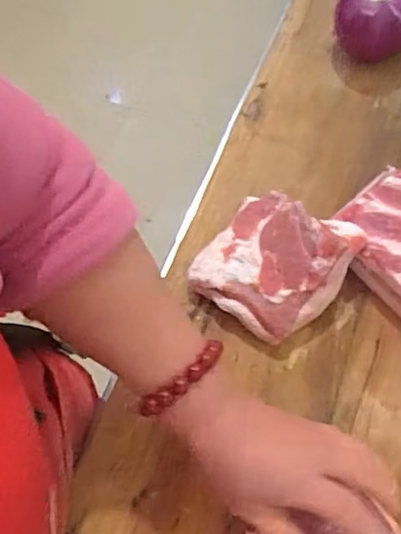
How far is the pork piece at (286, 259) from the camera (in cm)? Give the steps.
Opposite edges: (341, 221), (256, 337)
Actual span ≈ 13.1 cm
Span in pixels = √((341 − 256)² + (337 − 221)²) = 144 px
Focal length ≈ 580 px
Distance = focal length × actual span / span in pixels = 580 × 13.1 / 144 = 52.8 cm
